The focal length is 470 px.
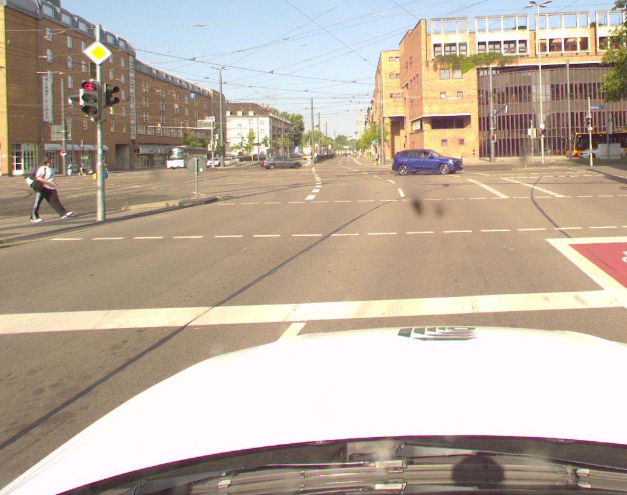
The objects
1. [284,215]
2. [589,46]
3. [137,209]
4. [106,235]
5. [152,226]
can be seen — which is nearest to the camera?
[106,235]

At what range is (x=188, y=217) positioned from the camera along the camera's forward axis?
12.4 metres

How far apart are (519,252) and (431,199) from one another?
774 centimetres

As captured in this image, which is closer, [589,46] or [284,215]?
[284,215]

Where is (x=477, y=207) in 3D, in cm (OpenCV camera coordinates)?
(428, -92, 1181)

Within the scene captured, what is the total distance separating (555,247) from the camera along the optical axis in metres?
6.60

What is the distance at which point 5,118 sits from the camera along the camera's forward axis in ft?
203

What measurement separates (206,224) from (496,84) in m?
58.5

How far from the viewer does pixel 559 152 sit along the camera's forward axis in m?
56.9

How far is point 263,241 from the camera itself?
8.67m

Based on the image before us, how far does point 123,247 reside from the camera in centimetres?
869

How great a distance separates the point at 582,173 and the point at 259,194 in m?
16.9

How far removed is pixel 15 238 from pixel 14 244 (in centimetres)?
110

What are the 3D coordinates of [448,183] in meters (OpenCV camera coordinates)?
(6.04, -2.69, 20.38)

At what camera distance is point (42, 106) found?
67.0 m

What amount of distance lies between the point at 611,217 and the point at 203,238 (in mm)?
8203

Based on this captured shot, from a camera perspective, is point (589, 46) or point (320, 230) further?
point (589, 46)

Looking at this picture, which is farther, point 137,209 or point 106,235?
point 137,209

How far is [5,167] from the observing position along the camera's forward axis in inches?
2474

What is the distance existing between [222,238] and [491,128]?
51.9m

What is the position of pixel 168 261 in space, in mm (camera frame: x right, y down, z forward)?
(-1902, 130, 7523)

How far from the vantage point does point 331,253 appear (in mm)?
7462

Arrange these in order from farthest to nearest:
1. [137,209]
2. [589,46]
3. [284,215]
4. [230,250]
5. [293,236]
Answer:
[589,46], [137,209], [284,215], [293,236], [230,250]
